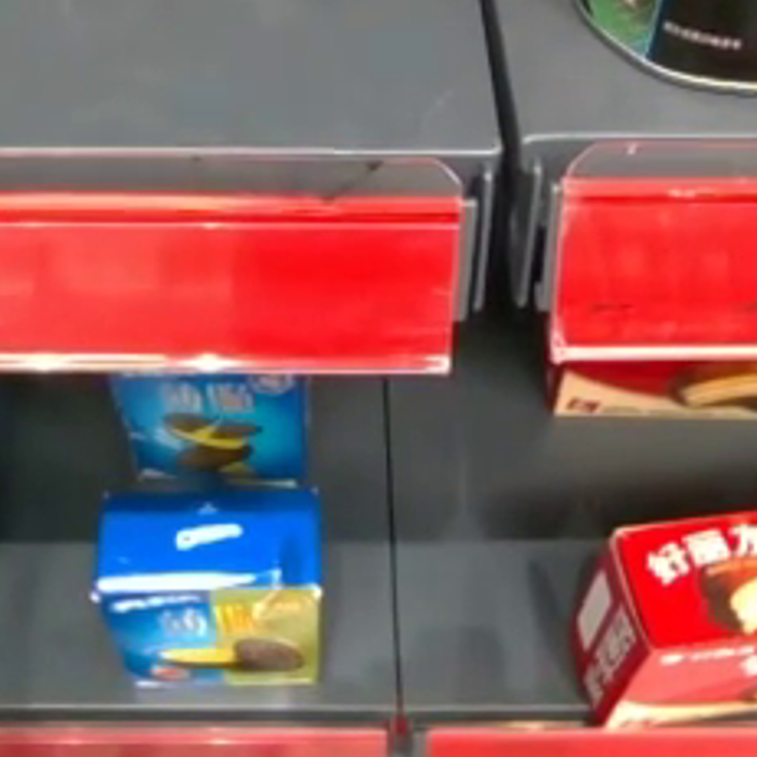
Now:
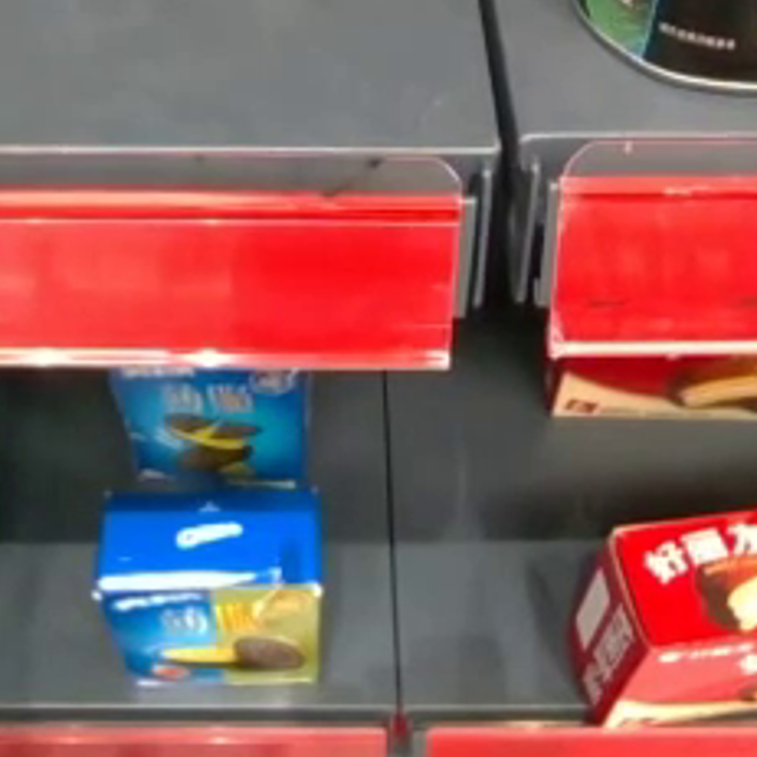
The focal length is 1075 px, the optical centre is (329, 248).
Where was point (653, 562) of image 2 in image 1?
[655, 562]
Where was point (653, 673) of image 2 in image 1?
[655, 674]
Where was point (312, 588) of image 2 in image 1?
[312, 589]
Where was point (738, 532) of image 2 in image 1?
[741, 533]
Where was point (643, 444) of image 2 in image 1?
[646, 442]
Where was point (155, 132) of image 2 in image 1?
[151, 133]
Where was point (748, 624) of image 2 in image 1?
[751, 625]
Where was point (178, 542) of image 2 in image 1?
[177, 543]
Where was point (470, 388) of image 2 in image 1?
[471, 389]
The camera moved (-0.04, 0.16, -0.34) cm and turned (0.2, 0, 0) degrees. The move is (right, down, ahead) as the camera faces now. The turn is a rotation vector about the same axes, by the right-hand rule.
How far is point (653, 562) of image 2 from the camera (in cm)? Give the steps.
Match in image 1: (655, 562)
Lens distortion: small
With the camera's turn undone = (655, 562) rotated by (-0.2, 0, 0) degrees = (655, 566)
Shift in y = 566 - 562 = 4 px, too small to triangulate
Estimated depth ≈ 48.3 cm
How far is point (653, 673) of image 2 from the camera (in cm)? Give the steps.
Match in image 1: (655, 674)
Lens distortion: small
With the camera's turn undone = (655, 674) rotated by (-0.2, 0, 0) degrees = (655, 678)
Shift in y = 678 - 673 = 5 px, too small to triangulate
Estimated depth ≈ 47.9 cm
